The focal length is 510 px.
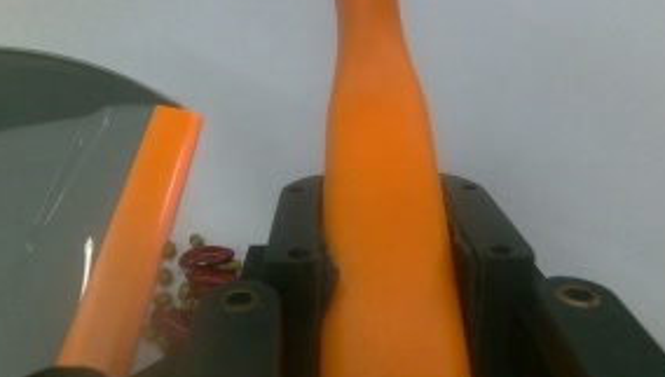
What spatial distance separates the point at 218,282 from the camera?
149 millimetres

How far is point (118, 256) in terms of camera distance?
0.143 m

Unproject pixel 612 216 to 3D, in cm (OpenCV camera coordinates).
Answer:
(9.2, 0.9, 16.6)

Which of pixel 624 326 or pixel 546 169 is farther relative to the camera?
pixel 546 169

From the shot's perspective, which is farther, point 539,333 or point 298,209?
point 298,209

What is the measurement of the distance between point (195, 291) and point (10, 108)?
10.4 cm

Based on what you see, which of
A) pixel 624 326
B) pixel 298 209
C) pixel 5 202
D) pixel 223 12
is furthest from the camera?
pixel 223 12

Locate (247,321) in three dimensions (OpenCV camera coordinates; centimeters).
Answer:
(-1.1, 1.7, 6.5)

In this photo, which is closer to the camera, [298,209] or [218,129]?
[298,209]

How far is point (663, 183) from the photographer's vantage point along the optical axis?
0.174 metres

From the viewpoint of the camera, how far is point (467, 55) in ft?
0.696

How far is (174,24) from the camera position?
22.3 cm

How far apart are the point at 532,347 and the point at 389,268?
0.078 feet

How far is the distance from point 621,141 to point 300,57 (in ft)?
0.418

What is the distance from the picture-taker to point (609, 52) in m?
0.214

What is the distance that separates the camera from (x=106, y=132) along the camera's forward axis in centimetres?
18.2

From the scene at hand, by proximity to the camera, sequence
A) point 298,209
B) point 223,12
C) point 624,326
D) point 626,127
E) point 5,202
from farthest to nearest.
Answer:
point 223,12 → point 626,127 → point 5,202 → point 298,209 → point 624,326

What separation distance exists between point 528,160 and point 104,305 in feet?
0.466

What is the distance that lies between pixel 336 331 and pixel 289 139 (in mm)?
117

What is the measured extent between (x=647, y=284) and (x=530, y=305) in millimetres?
107

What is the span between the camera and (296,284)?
77mm

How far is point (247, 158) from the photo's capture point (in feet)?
0.590

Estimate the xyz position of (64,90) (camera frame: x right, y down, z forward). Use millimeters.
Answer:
(-98, -36, 186)
